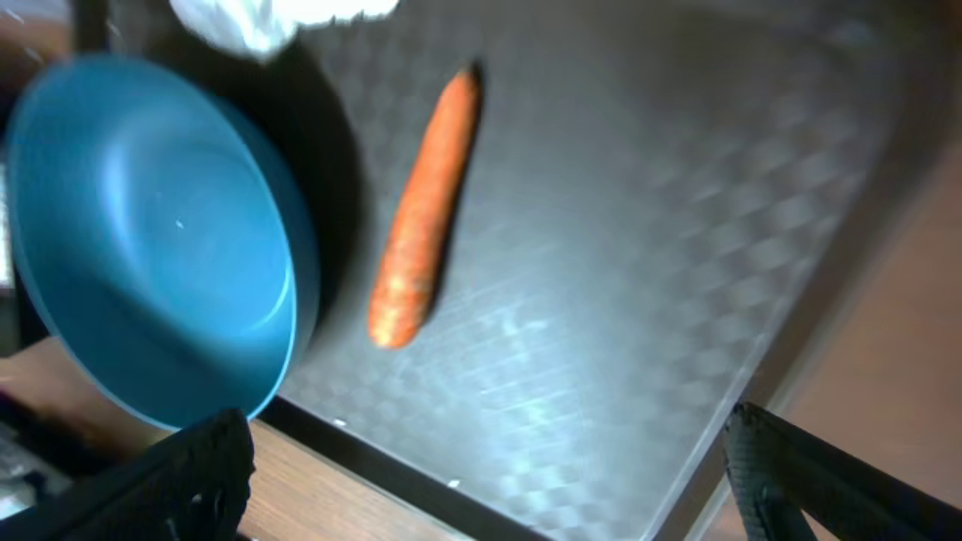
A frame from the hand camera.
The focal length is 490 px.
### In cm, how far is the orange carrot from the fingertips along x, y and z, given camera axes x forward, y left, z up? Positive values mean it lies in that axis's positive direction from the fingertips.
(13.0, 2.9, 4.2)

